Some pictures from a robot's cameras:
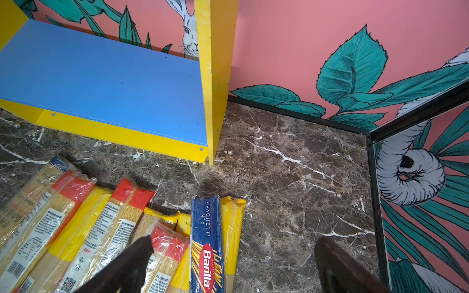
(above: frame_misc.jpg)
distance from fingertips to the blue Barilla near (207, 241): 0.296 metres
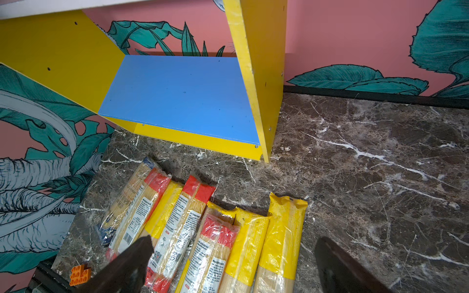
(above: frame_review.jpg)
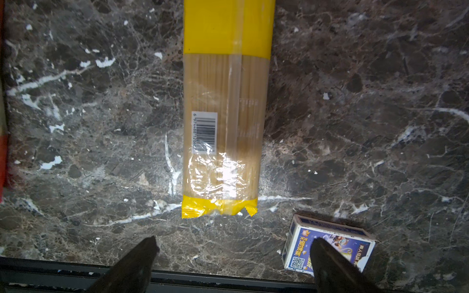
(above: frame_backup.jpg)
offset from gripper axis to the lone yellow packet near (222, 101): Left: 0.010 metres, up: 0.058 metres
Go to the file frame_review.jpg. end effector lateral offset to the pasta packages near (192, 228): Left: 0.107 metres
